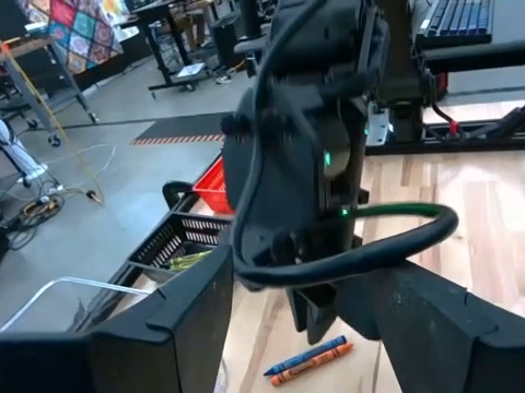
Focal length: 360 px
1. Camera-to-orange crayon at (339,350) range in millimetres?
361 mm
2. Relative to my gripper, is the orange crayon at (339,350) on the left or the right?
right
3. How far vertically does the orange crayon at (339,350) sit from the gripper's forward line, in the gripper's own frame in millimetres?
213 mm down
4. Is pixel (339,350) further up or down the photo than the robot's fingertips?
down
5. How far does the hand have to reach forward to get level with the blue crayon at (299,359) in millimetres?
188 mm
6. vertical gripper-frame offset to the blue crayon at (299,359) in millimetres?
223 mm down
